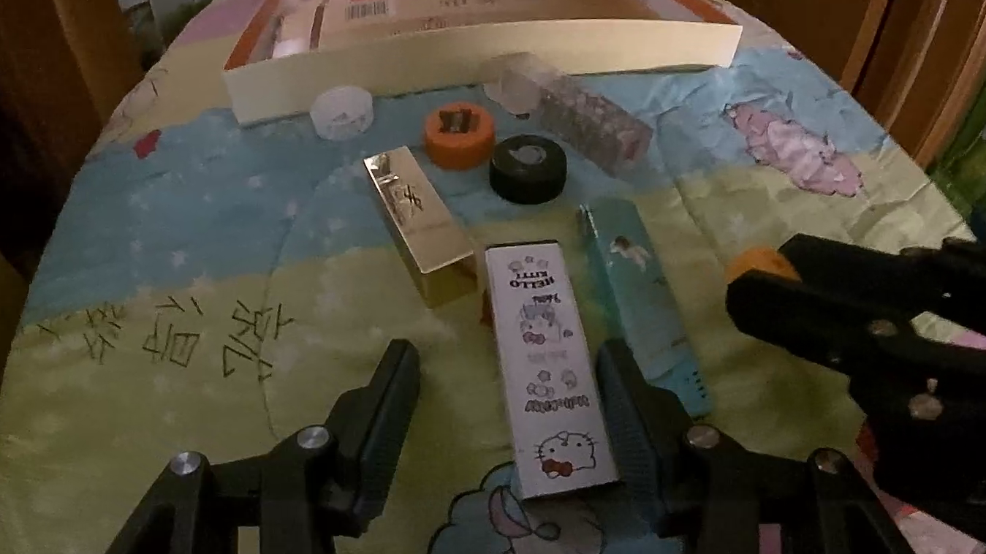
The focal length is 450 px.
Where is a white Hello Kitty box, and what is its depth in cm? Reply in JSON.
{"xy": [550, 370], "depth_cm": 11.4}
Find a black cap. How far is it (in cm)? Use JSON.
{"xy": [528, 167], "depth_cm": 16.4}
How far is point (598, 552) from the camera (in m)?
0.089
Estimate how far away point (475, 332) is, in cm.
13.2
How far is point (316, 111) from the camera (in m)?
0.189
